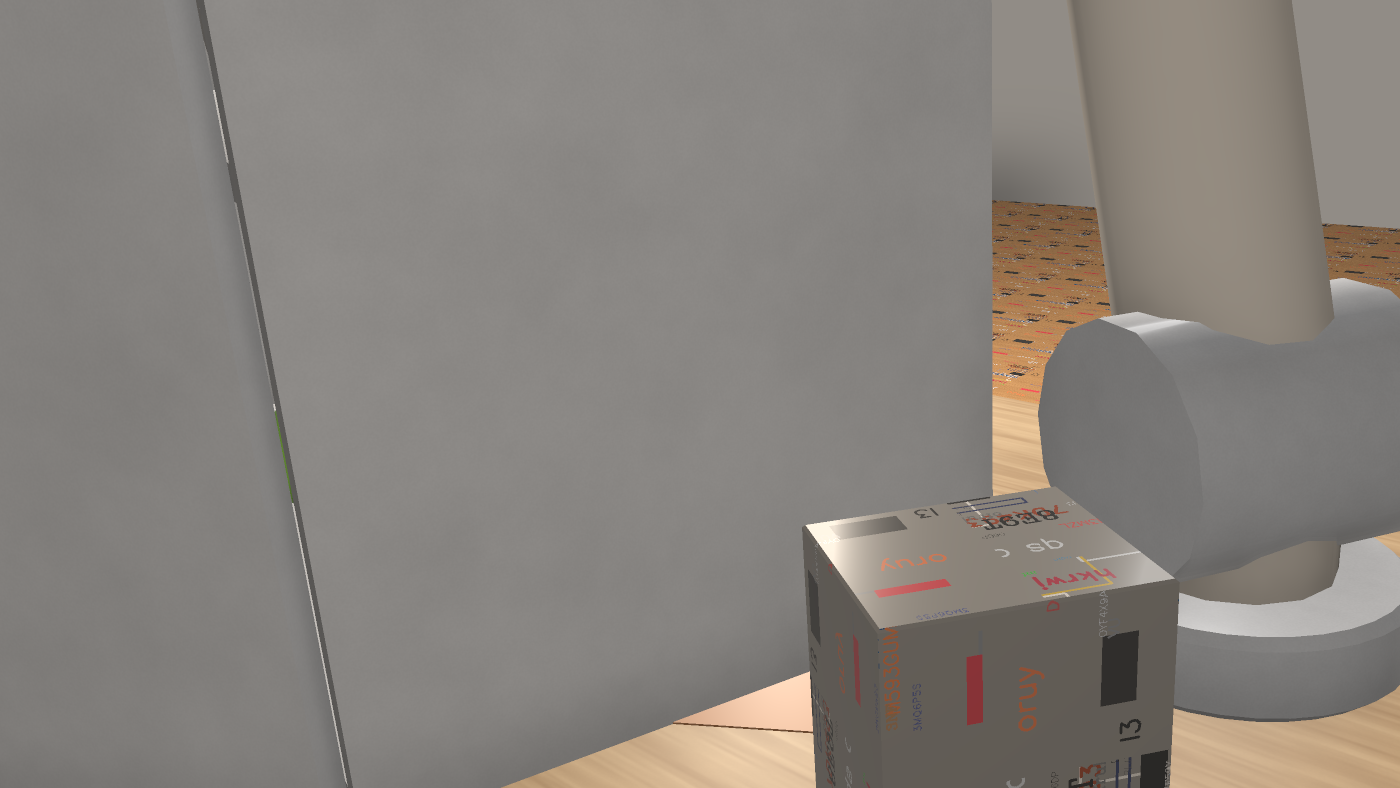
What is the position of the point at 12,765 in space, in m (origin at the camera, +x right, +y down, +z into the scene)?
(-0.248, 0.134, 0.448)

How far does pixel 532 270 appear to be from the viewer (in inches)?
16.10

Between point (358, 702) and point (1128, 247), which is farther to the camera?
point (1128, 247)

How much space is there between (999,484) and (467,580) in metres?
0.35

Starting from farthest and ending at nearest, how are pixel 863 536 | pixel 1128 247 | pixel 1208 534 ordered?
pixel 1128 247, pixel 1208 534, pixel 863 536

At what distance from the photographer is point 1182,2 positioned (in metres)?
0.44

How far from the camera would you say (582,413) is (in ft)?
1.41

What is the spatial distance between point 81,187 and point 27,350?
0.06 meters

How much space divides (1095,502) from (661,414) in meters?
0.18

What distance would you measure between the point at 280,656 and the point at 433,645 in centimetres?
5.1

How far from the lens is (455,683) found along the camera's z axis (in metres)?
0.43

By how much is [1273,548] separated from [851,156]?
211mm

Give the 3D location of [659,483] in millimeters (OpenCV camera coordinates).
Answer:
(-15, 33, 453)

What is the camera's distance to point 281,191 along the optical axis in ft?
1.20

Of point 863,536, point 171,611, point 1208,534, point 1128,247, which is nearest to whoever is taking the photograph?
point 863,536

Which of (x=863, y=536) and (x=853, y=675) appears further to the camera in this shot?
(x=863, y=536)

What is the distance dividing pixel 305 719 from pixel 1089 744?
9.68 inches

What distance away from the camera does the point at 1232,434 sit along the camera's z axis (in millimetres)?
425

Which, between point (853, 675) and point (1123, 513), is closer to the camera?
point (853, 675)

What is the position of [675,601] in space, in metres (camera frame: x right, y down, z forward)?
(-0.009, 0.078, 0.469)

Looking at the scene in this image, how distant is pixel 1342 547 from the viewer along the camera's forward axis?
505mm

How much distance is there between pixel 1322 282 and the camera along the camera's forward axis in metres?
0.46

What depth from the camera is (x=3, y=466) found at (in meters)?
0.40
